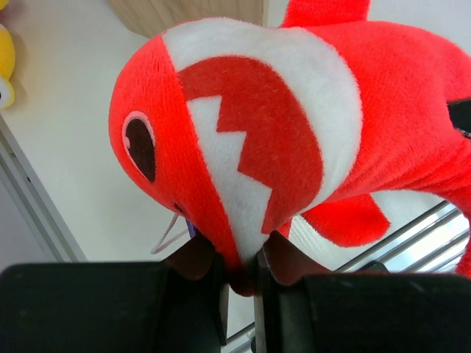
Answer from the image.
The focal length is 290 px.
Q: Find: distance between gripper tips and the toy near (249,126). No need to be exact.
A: Looks like 7 cm.
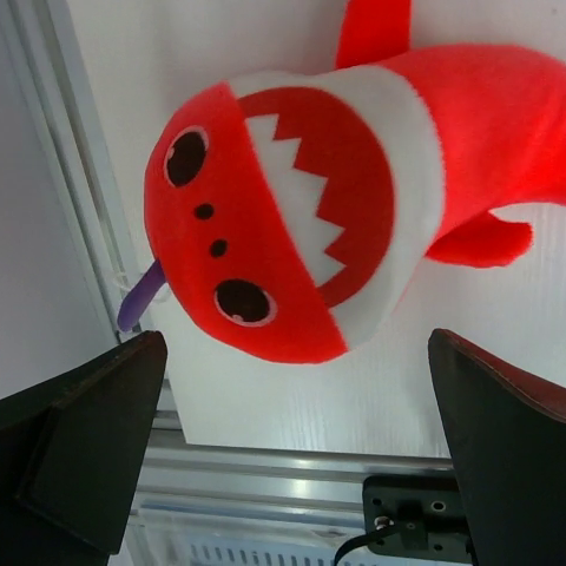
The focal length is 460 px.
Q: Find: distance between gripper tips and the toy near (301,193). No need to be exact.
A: Looks like 5 cm.
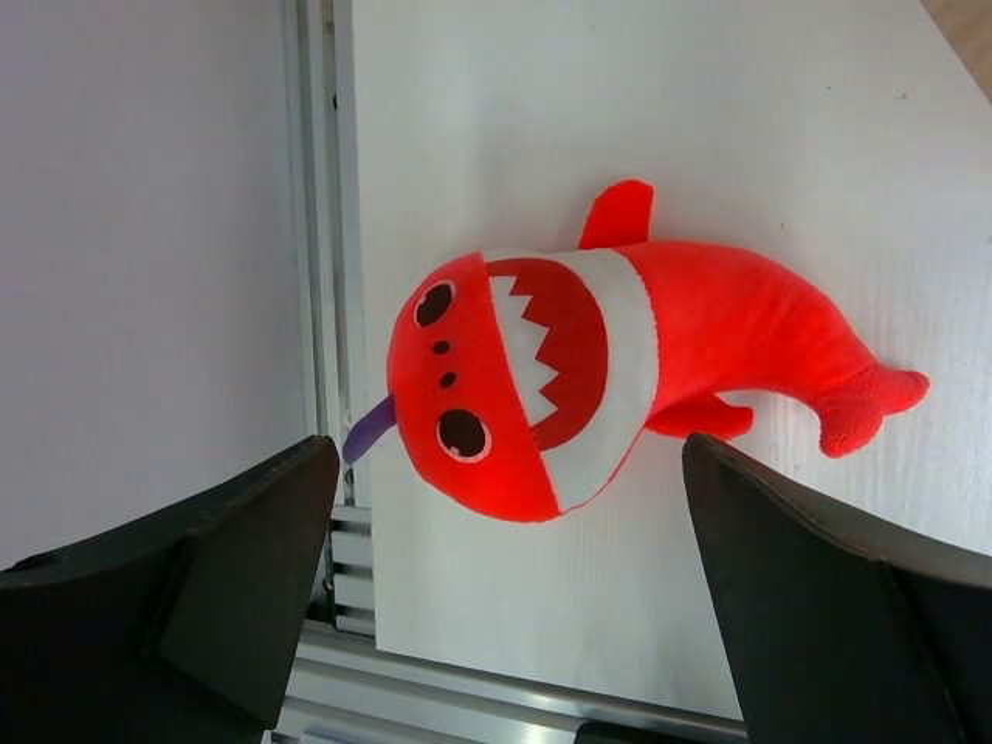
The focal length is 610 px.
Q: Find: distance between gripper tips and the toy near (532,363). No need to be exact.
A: Looks like 8 cm.
